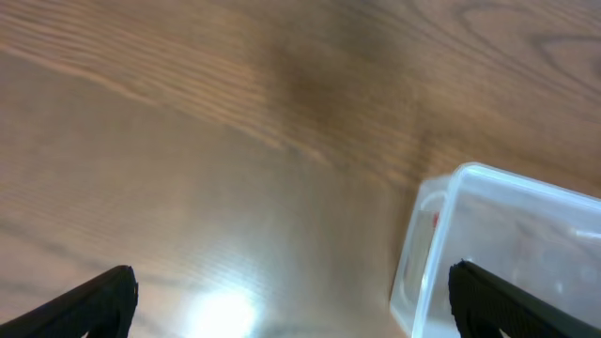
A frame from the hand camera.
- the container @ (x=495, y=219) depth along approach from the fingertips: 9 in.
- side offset from the fingertips to the container @ (x=495, y=219): 9 in right.
